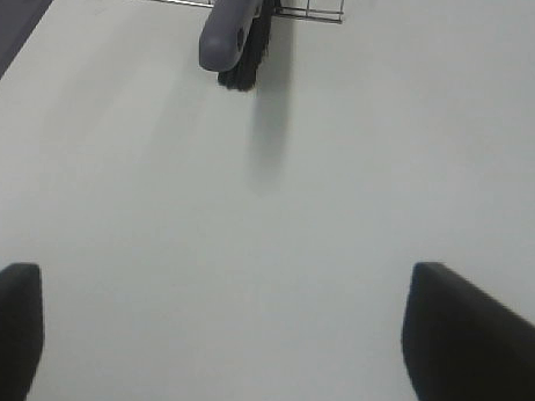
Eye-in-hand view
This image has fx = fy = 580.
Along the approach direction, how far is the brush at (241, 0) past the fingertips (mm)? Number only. 326
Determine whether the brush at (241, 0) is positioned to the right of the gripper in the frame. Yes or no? Yes.
